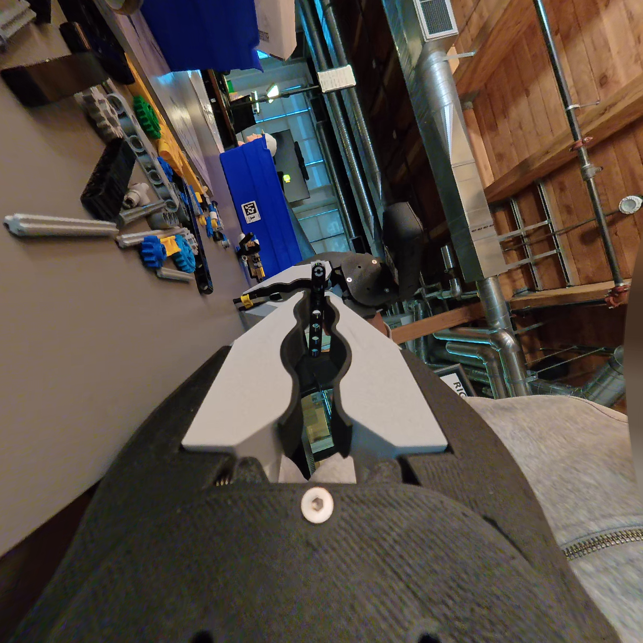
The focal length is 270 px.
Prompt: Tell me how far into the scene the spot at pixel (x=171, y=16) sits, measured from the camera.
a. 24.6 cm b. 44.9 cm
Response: a

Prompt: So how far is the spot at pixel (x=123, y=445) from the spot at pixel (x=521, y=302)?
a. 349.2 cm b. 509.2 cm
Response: a

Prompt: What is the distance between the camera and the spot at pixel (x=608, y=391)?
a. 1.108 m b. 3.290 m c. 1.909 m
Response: c

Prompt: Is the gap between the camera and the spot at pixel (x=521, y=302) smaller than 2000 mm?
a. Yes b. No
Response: b

